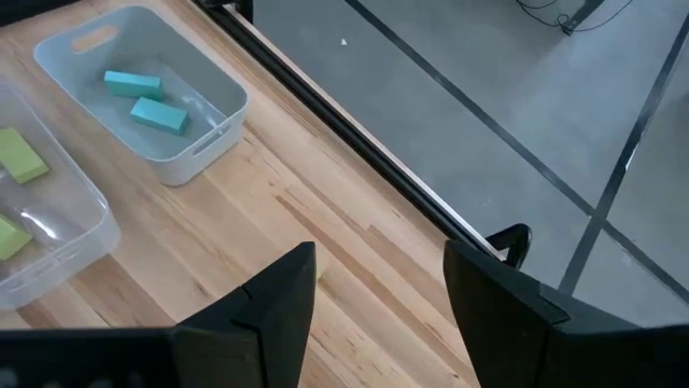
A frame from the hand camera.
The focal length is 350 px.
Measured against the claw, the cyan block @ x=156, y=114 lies left.
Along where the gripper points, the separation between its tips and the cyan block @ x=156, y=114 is 351 millimetres.
